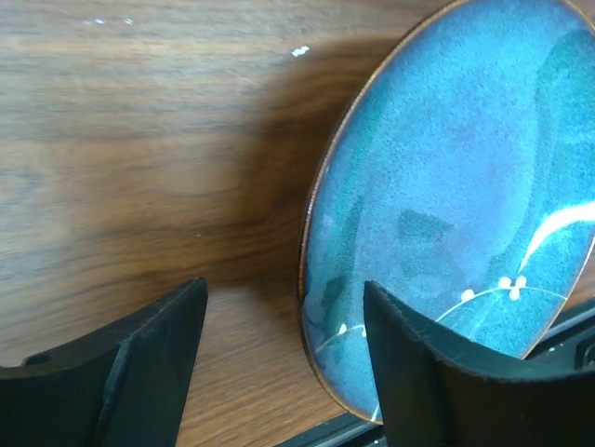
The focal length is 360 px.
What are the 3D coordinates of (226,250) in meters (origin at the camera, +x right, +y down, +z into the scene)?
(-0.038, 0.012, 0.180)

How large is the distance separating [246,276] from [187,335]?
70 mm

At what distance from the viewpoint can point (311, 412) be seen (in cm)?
23.6

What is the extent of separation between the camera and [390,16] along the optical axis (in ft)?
0.613

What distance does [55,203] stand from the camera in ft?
0.468

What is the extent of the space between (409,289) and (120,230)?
14.6 cm

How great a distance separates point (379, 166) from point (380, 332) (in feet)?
0.226

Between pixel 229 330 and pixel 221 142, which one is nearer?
pixel 221 142

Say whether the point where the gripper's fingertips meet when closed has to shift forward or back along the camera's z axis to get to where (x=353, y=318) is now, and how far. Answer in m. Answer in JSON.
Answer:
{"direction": "forward", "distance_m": 0.019}

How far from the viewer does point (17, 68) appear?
0.418ft

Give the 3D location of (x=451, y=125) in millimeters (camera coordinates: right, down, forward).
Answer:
(69, -47, 168)

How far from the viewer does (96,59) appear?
13.7 centimetres

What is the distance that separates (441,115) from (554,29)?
0.204 ft

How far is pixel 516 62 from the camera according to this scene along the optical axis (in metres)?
0.163

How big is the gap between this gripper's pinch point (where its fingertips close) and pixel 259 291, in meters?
0.050

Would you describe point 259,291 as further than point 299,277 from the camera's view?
Yes

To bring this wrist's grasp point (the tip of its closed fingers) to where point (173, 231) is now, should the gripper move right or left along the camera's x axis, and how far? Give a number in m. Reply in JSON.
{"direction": "left", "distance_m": 0.052}

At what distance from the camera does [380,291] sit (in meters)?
0.127

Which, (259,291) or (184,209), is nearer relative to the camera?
(184,209)

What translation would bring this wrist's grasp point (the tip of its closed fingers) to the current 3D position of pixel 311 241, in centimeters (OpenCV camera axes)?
(1.1, -1.9, -1.7)

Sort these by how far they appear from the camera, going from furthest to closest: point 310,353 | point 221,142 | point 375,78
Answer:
point 221,142
point 310,353
point 375,78

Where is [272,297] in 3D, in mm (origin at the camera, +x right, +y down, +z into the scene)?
(-17, 39, 199)

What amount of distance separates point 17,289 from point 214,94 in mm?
114

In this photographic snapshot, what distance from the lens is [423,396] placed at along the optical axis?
0.253 ft

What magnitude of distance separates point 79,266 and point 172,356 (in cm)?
7.7

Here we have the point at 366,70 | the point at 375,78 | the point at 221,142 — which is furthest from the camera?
the point at 366,70

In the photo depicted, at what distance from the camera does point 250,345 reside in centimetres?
20.1
